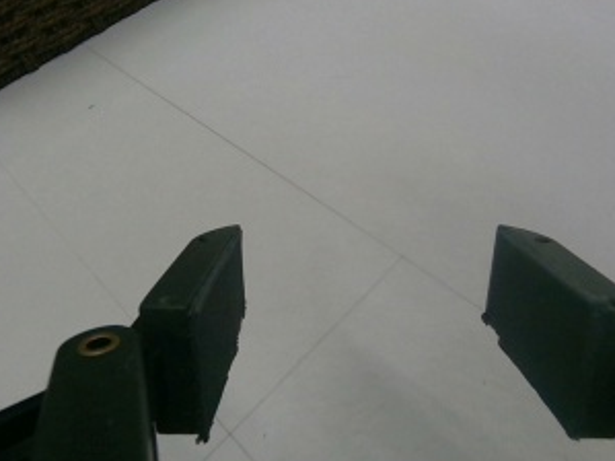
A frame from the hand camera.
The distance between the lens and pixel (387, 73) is 0.253 m.
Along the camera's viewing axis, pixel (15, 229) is 0.226 m out.
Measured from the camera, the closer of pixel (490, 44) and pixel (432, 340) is pixel (432, 340).
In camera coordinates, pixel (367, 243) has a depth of 0.188 m.
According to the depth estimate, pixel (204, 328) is 0.073 m from the camera.
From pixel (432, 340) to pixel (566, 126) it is 0.130 m.
